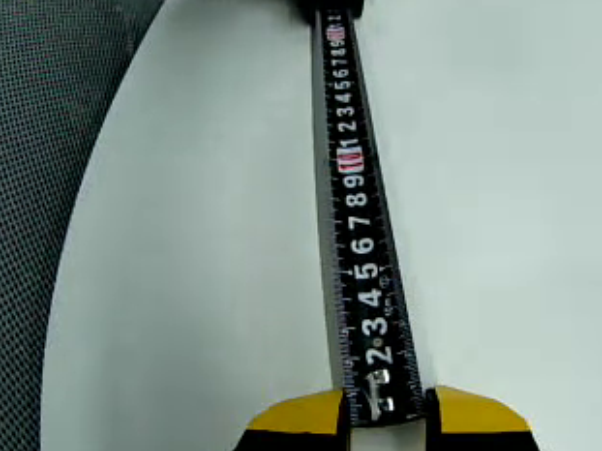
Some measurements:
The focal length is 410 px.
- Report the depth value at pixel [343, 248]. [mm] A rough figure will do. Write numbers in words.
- one hundred fifty millimetres
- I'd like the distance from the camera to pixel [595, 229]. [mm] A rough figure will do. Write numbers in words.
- one hundred forty millimetres
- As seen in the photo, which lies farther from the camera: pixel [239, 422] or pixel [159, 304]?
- pixel [159, 304]
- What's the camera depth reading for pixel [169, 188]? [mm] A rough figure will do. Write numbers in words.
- one hundred ninety-nine millimetres
